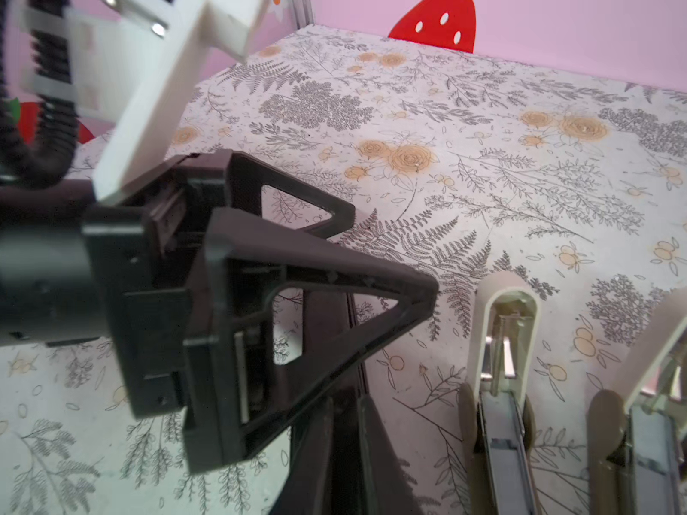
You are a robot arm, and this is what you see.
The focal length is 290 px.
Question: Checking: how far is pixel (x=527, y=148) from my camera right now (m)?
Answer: 0.273

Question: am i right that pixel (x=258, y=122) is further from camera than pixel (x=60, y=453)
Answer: yes

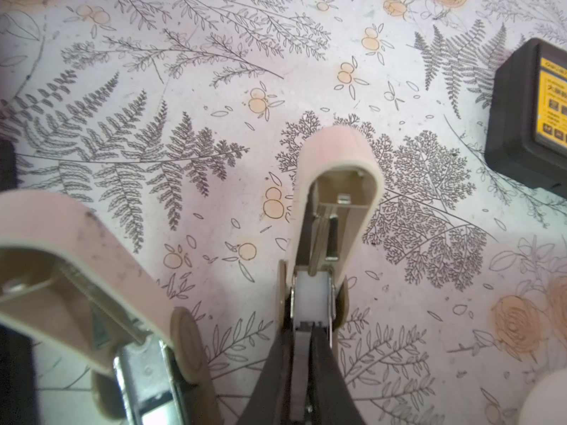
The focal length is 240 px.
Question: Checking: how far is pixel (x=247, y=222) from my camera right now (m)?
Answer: 0.123

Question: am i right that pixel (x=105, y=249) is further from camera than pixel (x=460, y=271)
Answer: no

